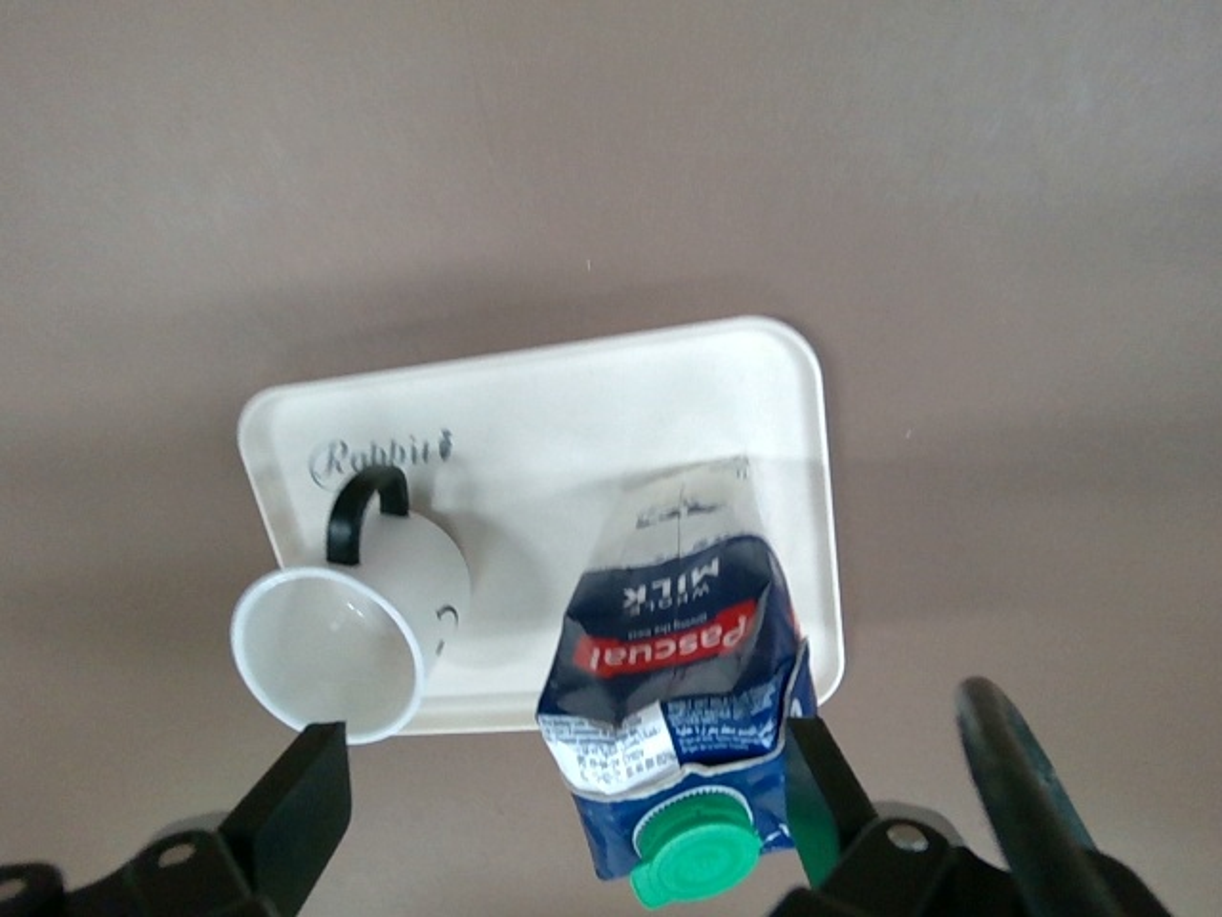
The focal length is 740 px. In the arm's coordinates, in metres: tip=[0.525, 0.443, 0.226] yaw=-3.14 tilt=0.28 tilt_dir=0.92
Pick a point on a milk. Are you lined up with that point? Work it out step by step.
Milk: pixel (673, 709)
Where the gripper would land: (664, 437)
Gap right in the picture ≈ 0.022 m
Gap up in the picture ≈ -0.008 m
Picture right, in the arm's axes = (cos(yaw), sin(yaw)) = (cos(-3.14), sin(-3.14)) = (-1.000, -0.002)
Picture up, in the arm's axes = (-sin(yaw), cos(yaw)) = (0.002, -1.000)
Move = gap right * picture right + gap up * picture up = 0.022 * (-1.000, -0.002) + (-0.008) * (0.002, -1.000) = (-0.022, 0.008) m
Target = tip + move = (0.525, 0.443) + (-0.022, 0.008) = (0.503, 0.451) m
Distance to move = sqrt((-0.022)^2 + 0.008^2) = 0.023 m
Lined up (within 0.02 m)? 0.023 >= 0.02, so no
